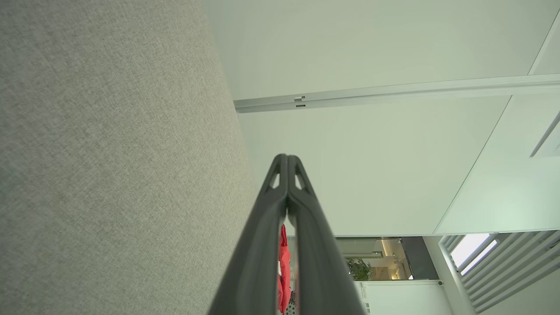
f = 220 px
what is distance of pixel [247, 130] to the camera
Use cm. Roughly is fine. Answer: 84 centimeters or so.
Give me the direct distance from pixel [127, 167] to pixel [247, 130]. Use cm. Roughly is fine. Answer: Around 68 centimeters, point to point.
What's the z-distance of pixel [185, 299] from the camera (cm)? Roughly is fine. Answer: Approximately 23 centimeters.
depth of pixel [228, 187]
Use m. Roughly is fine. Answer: Close to 0.34 meters.
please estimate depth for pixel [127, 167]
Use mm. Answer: 163 millimeters or so.
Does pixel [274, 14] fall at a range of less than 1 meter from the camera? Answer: yes
